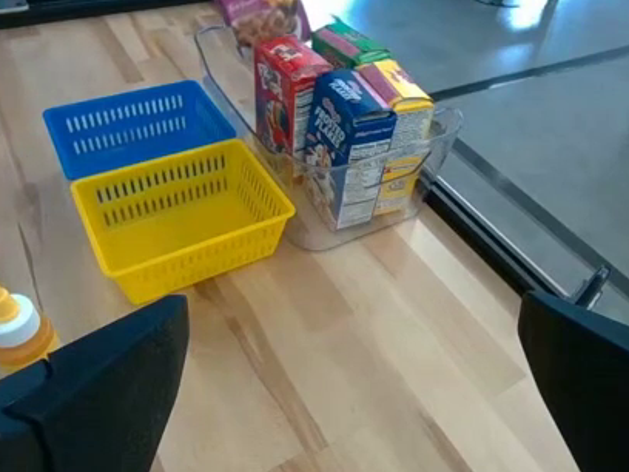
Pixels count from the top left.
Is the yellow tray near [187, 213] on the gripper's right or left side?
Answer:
left
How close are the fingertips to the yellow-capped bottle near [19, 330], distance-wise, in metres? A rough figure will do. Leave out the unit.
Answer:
0.24
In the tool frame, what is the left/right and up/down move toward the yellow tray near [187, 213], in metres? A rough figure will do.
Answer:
left 0.13 / down 0.09
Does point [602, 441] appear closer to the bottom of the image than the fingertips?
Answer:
yes
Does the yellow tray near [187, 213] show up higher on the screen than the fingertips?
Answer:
yes
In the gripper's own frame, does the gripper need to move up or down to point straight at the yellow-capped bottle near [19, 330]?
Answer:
down
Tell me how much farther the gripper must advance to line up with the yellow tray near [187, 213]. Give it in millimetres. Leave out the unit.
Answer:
349
